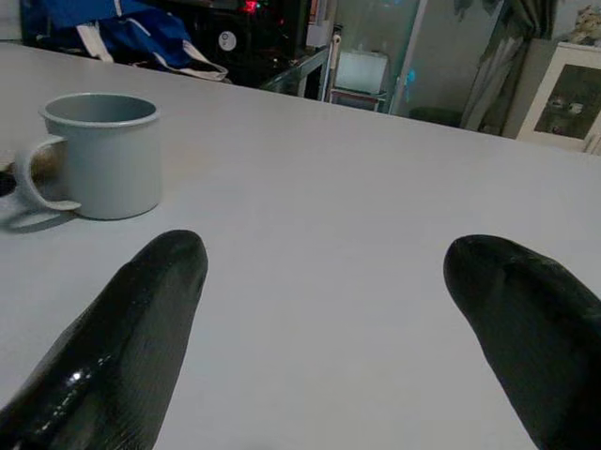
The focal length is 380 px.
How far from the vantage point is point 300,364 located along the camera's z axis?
0.673 ft

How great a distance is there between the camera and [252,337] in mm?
216

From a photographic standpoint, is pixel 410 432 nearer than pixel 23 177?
Yes

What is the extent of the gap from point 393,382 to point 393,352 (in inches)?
0.84

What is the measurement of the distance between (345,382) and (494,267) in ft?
0.457

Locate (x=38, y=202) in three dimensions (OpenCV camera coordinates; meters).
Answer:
(-0.183, -0.014, 0.267)

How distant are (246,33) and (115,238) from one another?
872mm

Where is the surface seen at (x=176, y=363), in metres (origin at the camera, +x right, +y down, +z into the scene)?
(-0.027, 0.031, 0.083)

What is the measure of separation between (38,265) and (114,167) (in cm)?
8.2

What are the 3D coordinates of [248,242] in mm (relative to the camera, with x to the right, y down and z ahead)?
(-40, 16, 297)

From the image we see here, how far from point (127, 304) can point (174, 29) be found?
101.2 cm

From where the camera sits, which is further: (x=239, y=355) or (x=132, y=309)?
(x=239, y=355)

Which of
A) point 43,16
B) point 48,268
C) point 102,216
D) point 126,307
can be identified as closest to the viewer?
point 126,307

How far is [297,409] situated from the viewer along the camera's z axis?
0.600 ft

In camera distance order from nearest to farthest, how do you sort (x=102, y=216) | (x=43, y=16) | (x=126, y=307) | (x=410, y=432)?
(x=126, y=307), (x=410, y=432), (x=102, y=216), (x=43, y=16)

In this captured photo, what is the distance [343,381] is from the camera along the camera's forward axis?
20.0 cm

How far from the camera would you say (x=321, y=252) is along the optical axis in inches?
11.68

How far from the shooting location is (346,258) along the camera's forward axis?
294 millimetres

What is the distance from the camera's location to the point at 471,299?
0.092 meters

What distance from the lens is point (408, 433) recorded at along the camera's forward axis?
179 mm

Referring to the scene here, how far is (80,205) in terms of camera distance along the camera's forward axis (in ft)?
0.931

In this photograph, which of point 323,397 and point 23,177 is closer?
point 323,397

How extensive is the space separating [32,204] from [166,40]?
0.752m
